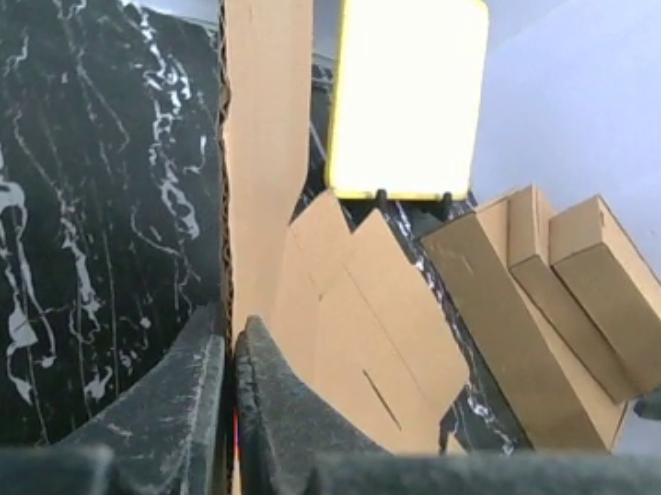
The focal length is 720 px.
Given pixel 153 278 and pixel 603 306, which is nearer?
pixel 153 278

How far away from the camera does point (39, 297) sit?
1.144ft

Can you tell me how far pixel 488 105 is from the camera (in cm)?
98.8

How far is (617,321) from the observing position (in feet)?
2.359

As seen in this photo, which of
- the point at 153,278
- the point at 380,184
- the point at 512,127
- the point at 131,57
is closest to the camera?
the point at 153,278

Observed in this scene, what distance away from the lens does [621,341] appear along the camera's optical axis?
729 millimetres

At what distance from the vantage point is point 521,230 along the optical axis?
29.39 inches

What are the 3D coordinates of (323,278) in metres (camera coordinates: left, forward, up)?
(0.007, 0.545, -0.023)

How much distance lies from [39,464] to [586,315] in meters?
0.740

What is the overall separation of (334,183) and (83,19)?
226 millimetres

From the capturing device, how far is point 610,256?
68.7 centimetres

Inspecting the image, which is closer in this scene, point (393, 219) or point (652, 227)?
point (393, 219)

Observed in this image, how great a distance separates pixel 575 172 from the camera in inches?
36.47

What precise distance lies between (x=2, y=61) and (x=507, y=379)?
54.1cm

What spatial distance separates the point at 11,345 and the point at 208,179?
0.216m

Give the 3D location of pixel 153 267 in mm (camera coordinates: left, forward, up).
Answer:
(106, 425, -12)

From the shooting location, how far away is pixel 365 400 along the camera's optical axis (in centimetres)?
52.8

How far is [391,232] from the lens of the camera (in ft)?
2.207

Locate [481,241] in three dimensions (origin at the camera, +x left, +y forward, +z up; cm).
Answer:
(-14.3, 71.7, 0.6)

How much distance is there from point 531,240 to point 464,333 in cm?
11.1

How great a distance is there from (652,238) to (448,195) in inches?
11.15

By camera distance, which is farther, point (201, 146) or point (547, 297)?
point (547, 297)

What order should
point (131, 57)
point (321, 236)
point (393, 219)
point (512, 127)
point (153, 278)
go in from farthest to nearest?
point (512, 127) > point (393, 219) > point (321, 236) > point (131, 57) > point (153, 278)
